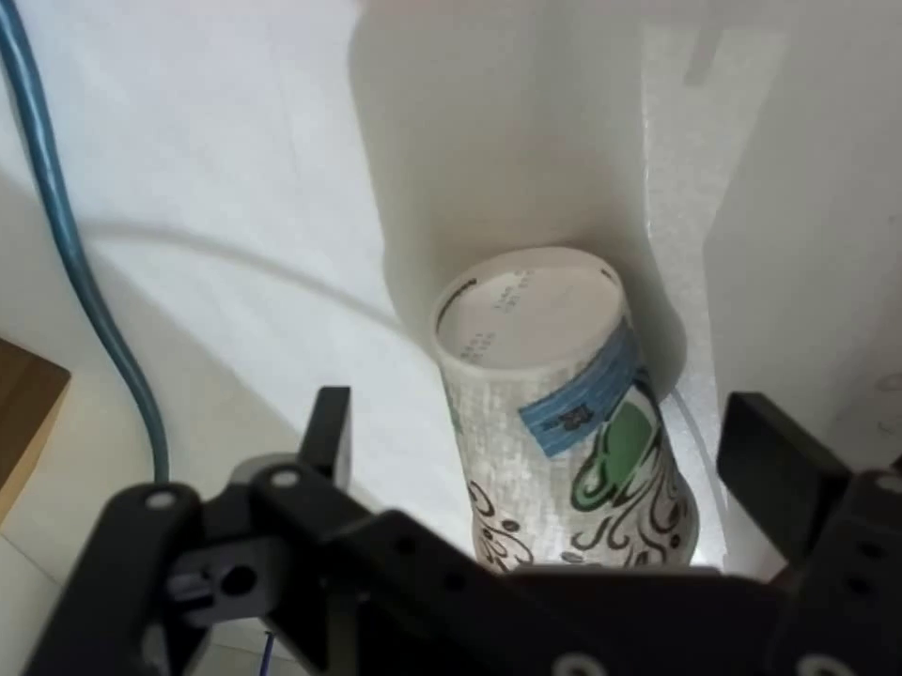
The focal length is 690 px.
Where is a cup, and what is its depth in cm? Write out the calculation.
Location: (577, 489)
Opposite edges: (455, 436), (653, 396)
Size in pixels = sqrt((653 - 455)**2 + (436 - 396)**2) = 202 px
True size ~ 6.5 cm
Depth = focal length * true size / size in pixels = 690 * 6.5 / 202 = 22.2 cm
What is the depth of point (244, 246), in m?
0.262
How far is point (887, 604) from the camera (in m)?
0.082
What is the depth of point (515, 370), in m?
0.195
